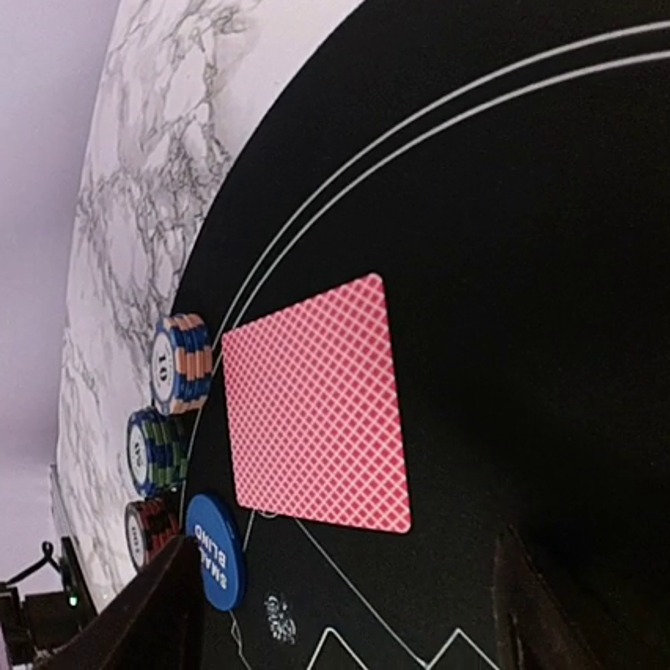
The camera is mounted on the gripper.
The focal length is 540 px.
Is the blue button on the gripper's line, within 3.9 cm?
Options: No | Yes

No

How much more forward travel do the fingers need to be level with the blue button?
Options: 7 cm | 4 cm

7 cm

